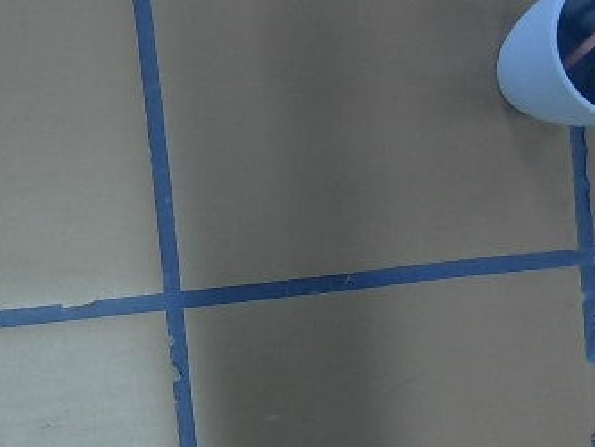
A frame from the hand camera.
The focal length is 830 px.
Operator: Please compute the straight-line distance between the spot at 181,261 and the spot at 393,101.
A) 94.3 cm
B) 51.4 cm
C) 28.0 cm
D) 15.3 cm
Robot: D
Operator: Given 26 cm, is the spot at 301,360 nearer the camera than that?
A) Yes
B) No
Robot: B
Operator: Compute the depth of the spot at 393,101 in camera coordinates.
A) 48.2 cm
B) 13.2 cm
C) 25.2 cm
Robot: A
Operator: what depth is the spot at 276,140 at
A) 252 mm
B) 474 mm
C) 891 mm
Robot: B
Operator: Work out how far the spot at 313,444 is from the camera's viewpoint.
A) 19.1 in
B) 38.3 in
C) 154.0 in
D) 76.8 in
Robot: A
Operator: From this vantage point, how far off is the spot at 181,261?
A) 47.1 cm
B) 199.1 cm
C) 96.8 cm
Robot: A
